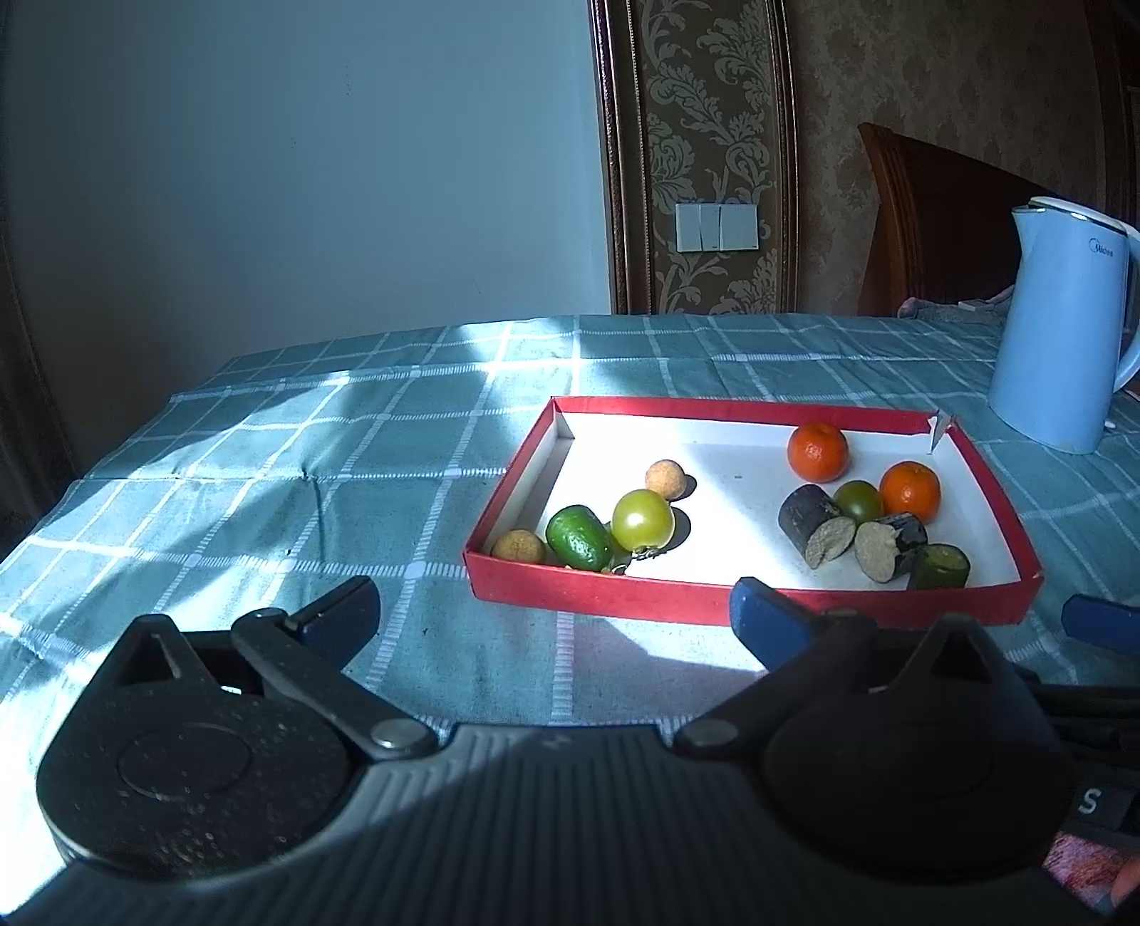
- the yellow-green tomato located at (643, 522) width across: 3.5 cm
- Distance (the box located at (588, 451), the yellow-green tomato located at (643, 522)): 12.4 cm
